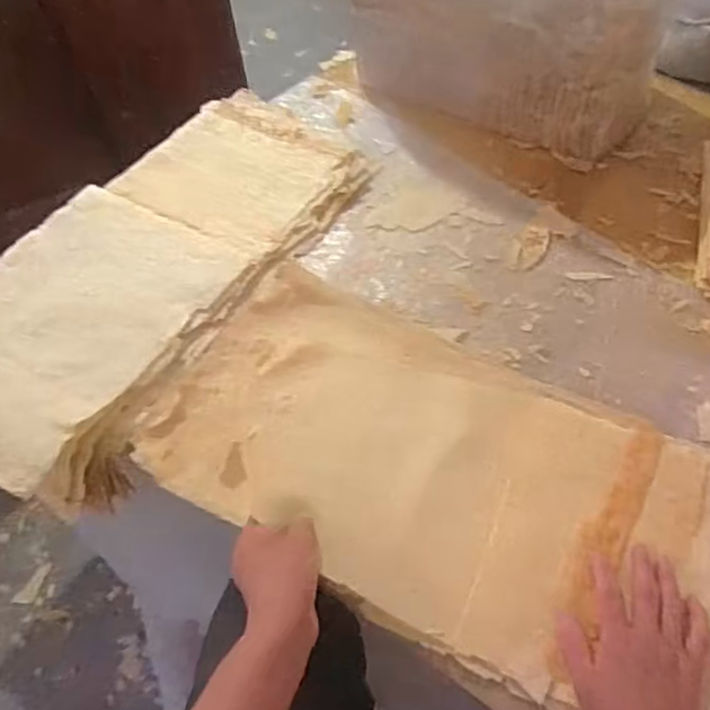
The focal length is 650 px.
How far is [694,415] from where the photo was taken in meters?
0.669

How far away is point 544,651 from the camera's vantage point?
1.784 ft

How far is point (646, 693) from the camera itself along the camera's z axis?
0.480 meters

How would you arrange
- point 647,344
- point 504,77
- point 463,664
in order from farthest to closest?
point 504,77 > point 647,344 > point 463,664

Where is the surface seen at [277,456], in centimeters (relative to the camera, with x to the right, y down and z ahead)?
(-7.1, 9.8, 65.9)

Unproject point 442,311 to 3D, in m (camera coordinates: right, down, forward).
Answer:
(0.110, -0.054, 0.776)

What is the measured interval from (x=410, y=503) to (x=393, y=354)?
0.598ft

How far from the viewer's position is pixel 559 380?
706mm

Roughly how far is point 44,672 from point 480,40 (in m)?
1.127

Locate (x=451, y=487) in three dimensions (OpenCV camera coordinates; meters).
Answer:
(0.098, 0.127, 0.633)

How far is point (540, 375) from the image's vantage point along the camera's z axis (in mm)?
712

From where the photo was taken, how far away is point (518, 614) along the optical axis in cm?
56.0

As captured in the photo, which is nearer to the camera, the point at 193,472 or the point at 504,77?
the point at 193,472

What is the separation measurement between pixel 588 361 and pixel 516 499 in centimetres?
20.1

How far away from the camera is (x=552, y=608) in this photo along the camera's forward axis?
561 mm

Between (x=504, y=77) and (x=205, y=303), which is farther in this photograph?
(x=504, y=77)

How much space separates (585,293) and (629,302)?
0.054 metres

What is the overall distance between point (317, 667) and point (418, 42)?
2.688 ft

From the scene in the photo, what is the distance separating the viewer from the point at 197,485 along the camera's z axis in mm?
657

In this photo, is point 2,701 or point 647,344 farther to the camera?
point 2,701

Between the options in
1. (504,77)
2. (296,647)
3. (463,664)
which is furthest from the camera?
(504,77)

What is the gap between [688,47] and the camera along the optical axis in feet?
4.670

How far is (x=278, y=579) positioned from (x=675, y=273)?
0.606 metres
